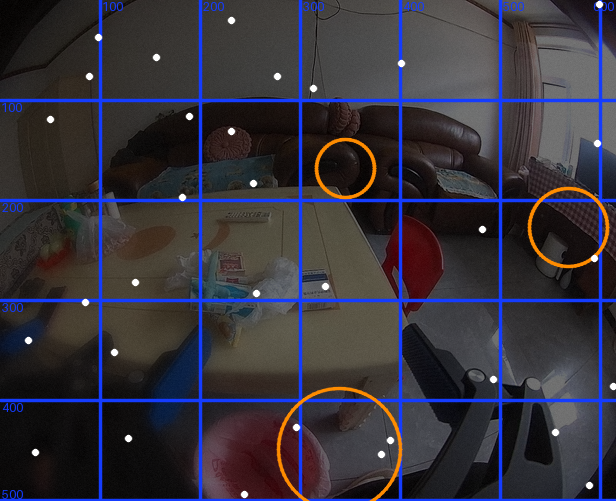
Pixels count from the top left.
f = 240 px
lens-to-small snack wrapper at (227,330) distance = 0.329 m
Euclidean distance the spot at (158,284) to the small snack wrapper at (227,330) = 0.243 m
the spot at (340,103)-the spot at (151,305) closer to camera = the spot at (151,305)
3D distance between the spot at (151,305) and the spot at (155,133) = 1.906 m
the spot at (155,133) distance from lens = 1.523 m
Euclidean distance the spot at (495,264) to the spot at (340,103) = 1.725 m
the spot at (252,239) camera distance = 0.598 m
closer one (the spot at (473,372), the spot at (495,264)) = the spot at (473,372)
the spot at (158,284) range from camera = 0.447 m
